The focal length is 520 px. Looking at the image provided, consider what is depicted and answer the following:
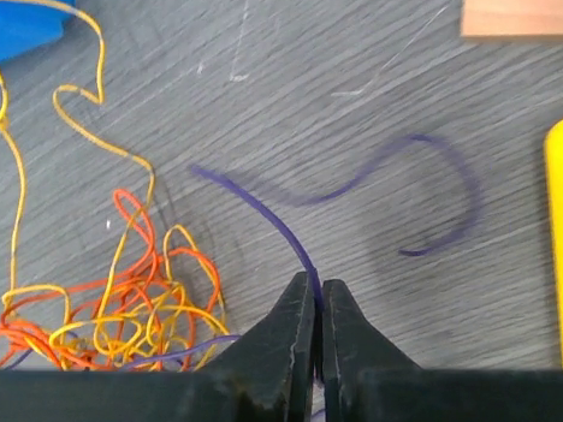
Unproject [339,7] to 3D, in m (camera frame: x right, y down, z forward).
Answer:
(0.022, -0.076, 0.194)

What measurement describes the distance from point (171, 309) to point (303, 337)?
0.154 meters

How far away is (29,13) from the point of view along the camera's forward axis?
0.213 metres

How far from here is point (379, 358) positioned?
0.278 feet

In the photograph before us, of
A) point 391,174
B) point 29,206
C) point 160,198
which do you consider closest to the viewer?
point 391,174

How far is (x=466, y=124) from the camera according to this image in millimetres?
177

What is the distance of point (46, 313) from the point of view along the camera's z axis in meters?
0.279

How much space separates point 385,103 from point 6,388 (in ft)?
0.563

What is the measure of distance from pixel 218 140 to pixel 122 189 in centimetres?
5.7

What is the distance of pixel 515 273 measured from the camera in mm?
172

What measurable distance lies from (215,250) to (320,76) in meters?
0.086

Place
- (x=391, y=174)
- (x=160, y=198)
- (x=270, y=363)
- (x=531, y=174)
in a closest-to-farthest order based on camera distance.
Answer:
(x=270, y=363) → (x=531, y=174) → (x=391, y=174) → (x=160, y=198)

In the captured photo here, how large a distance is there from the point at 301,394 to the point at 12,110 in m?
0.259

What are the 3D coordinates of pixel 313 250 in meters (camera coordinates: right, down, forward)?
(0.013, 0.016, 0.207)

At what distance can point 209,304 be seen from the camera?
22.9 centimetres

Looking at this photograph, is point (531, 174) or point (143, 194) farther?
point (143, 194)

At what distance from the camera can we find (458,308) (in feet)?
0.598

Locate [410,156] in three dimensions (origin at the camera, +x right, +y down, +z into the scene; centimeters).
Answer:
(4.7, -2.0, 18.6)

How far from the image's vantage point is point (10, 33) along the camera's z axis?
21.3cm

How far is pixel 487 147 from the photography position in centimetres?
17.4

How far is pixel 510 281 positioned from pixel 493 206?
1.07 inches

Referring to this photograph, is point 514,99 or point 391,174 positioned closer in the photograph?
point 514,99

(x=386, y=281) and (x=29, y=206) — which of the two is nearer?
(x=386, y=281)
